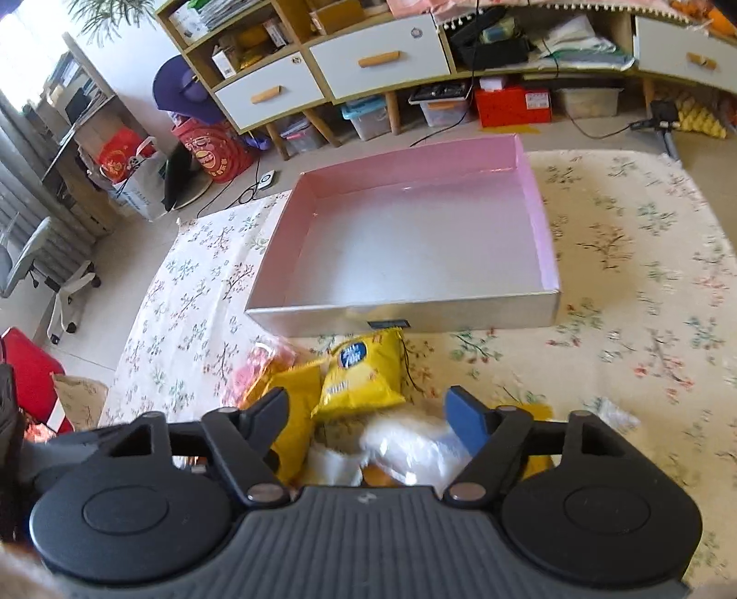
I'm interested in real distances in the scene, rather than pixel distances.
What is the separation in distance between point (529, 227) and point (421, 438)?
21.8 centimetres

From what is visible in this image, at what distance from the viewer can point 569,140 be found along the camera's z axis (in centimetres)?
75.3

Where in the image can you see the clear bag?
(410, 443)

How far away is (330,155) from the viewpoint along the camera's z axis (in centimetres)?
111.6

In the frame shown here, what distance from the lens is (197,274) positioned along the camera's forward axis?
1.493 ft

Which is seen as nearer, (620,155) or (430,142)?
(620,155)

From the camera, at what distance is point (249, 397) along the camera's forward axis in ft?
0.887

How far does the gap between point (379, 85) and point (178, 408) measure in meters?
0.978

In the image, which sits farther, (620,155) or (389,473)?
(620,155)

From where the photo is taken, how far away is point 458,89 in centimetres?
83.1

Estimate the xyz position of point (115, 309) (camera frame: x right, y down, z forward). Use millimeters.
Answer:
(-1130, -15, 1254)

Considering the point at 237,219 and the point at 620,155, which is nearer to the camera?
the point at 620,155

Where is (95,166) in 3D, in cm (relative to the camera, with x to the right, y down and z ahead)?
(-142.4, -77.2, 125.9)

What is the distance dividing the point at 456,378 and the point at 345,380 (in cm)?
8.3

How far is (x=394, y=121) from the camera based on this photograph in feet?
3.276

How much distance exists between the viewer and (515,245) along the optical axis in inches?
11.00

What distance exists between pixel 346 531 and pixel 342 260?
31.2 cm

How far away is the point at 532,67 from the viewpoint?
0.667 metres
